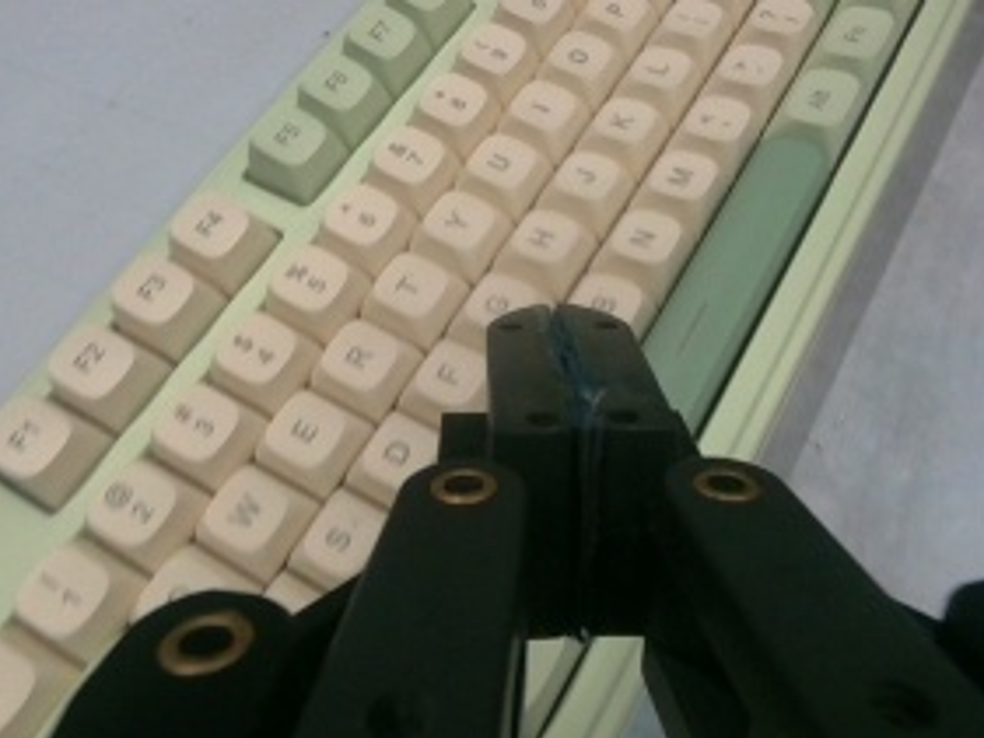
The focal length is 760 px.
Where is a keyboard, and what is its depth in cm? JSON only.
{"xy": [618, 155], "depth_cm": 17.3}
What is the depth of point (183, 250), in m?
0.162
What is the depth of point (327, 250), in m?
0.166
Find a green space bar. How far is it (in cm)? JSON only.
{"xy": [737, 267], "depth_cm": 15.6}
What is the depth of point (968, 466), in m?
0.161
